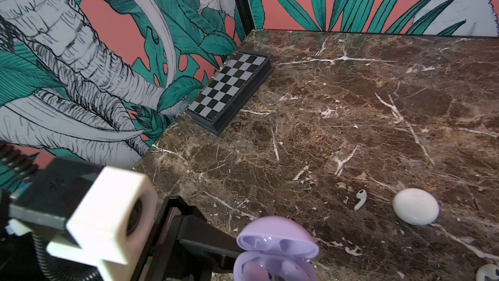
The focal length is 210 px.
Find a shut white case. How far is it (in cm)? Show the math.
Position in the image: (415, 206)
Edge pixels: (408, 223), (424, 190)
Size in pixels = √((424 − 408)² + (223 − 190)²) = 37 px
True size ≈ 5.0 cm
Distance from the camera = focal length × true size ÷ size in pixels = 210 × 5.0 ÷ 37 = 28.4 cm
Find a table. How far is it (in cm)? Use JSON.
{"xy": [352, 89], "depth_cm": 44.4}
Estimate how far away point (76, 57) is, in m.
0.465
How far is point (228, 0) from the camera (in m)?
0.678
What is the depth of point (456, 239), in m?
0.269
